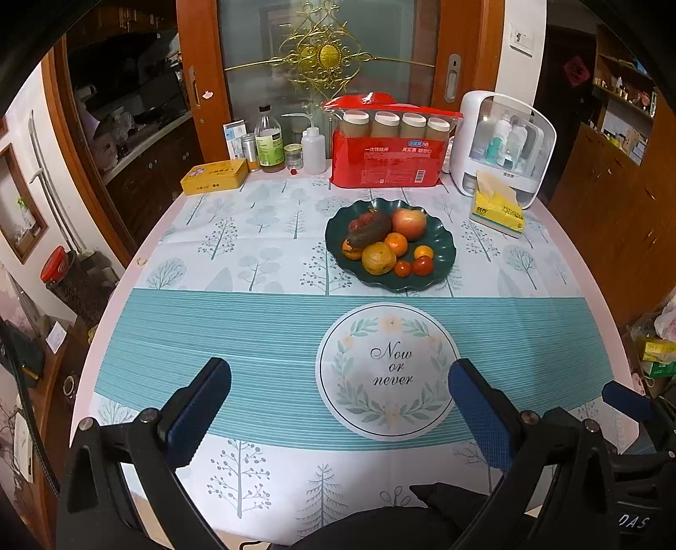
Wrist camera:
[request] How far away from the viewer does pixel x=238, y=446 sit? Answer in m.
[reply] 0.262 m
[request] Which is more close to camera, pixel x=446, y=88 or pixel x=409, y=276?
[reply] Pixel x=409, y=276
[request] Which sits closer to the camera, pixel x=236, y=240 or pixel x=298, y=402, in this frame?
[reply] Pixel x=298, y=402
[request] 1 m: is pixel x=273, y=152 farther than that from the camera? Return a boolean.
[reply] False
